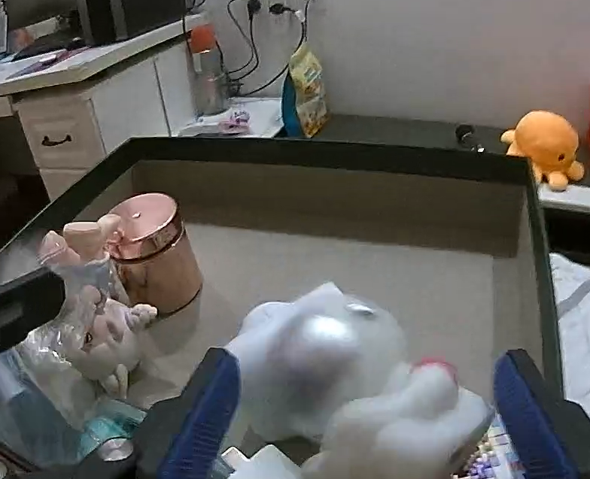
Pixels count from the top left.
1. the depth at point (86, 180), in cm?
Approximately 29.3 centimetres.
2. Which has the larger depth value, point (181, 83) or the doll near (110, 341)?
Point (181, 83).
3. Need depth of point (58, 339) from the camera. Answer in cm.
Approximately 17.4 centimetres.
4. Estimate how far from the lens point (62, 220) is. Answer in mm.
Approximately 275 millimetres.
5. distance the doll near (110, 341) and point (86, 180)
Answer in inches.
Approximately 6.3 inches.
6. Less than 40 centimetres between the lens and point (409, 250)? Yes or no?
Yes.
